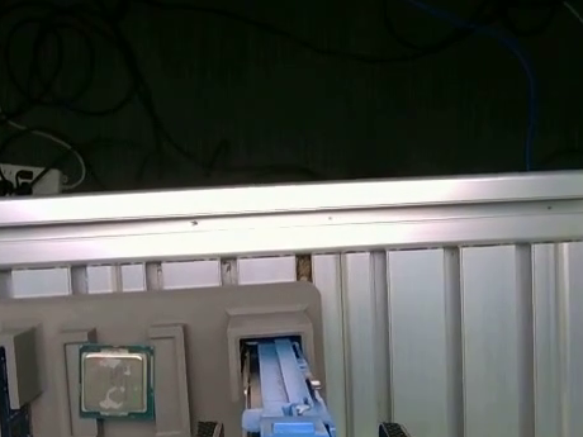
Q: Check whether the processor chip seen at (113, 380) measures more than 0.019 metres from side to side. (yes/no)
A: yes
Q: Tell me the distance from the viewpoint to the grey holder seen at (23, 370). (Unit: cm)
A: approx. 24 centimetres
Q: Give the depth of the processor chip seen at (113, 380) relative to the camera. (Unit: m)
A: approx. 0.25 metres
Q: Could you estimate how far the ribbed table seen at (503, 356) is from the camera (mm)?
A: approx. 274 millimetres
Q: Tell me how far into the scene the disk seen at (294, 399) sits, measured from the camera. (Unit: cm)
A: approx. 15 centimetres
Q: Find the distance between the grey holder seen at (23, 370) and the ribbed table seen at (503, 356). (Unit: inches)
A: approx. 10 inches
